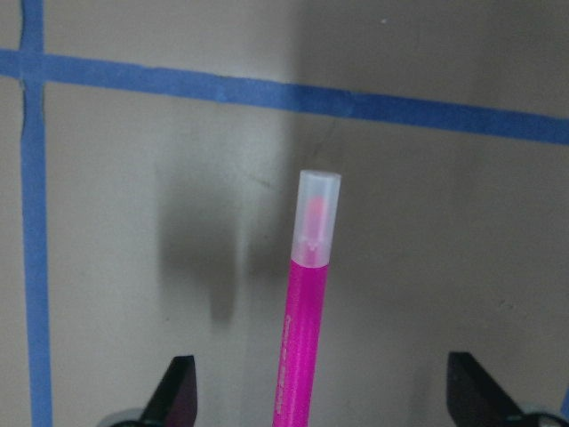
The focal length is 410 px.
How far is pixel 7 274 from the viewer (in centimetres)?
17.7

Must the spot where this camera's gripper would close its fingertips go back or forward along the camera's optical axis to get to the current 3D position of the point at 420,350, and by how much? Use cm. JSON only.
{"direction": "forward", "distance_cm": 2.4}

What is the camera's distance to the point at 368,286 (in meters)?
0.176

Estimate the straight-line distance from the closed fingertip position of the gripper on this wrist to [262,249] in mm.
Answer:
50

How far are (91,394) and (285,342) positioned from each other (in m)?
0.097

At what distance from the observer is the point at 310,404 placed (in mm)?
192

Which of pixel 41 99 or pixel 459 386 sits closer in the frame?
pixel 459 386

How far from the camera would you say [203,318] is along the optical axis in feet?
0.596

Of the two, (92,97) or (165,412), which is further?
(92,97)

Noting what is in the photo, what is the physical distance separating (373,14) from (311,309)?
116 millimetres

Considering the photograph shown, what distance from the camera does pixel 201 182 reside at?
16.6 centimetres

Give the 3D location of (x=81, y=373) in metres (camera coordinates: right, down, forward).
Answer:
(-0.095, 0.073, 0.189)

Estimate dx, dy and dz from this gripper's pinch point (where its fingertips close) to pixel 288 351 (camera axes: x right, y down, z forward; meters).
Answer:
(-0.012, 0.001, 0.017)

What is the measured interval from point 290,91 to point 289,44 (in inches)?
0.66

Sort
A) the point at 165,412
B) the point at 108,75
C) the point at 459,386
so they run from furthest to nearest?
the point at 108,75 > the point at 459,386 > the point at 165,412

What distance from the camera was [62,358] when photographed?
0.615 ft

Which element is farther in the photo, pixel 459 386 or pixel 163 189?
pixel 163 189

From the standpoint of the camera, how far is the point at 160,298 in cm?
17.9

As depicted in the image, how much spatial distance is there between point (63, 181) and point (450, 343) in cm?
17.8

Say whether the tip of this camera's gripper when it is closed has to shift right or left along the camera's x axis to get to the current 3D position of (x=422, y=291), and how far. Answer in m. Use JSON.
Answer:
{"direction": "right", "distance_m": 0.046}

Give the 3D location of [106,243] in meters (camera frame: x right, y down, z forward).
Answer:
(-0.076, 0.012, 0.173)

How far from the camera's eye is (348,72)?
15.5 cm

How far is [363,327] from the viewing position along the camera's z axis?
0.595 ft

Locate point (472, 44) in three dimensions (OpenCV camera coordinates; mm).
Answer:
(68, -63, 152)

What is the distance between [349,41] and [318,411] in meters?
0.161

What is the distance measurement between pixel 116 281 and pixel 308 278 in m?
0.083

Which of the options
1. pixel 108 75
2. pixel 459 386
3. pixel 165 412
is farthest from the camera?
pixel 108 75
